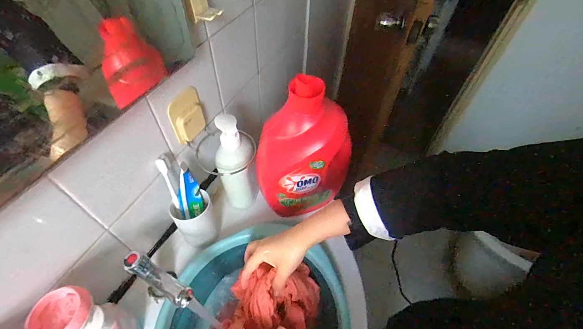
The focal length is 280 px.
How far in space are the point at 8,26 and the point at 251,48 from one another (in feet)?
1.436

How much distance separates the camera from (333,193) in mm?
555

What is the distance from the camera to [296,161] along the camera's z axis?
447 mm

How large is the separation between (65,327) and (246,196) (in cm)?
34.1

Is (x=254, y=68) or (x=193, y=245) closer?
(x=193, y=245)

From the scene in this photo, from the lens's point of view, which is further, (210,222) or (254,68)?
(254,68)

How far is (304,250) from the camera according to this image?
0.407 m

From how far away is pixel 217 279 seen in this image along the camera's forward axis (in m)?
0.515

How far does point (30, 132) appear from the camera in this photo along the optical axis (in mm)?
536

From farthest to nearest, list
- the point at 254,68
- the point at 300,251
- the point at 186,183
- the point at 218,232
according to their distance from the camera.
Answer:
the point at 254,68 > the point at 218,232 > the point at 186,183 > the point at 300,251

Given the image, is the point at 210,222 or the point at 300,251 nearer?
the point at 300,251

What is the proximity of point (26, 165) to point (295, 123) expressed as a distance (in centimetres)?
51.5

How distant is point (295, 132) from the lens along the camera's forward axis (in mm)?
406

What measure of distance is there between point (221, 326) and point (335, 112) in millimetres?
383

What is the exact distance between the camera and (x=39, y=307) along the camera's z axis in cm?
32.2

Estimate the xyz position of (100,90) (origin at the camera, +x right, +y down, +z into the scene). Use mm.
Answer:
(-386, -150, 557)

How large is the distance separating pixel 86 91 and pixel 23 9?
0.174 m

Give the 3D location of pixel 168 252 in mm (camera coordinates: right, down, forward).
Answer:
(-232, 165, 521)

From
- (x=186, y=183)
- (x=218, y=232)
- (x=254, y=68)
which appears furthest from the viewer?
(x=254, y=68)

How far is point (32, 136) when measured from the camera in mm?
537

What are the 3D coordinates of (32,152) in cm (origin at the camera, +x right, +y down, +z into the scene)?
(-49.6, -2.2, 52.7)

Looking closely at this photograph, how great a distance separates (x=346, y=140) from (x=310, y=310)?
0.293 metres

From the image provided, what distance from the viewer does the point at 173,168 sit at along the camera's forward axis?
498 mm
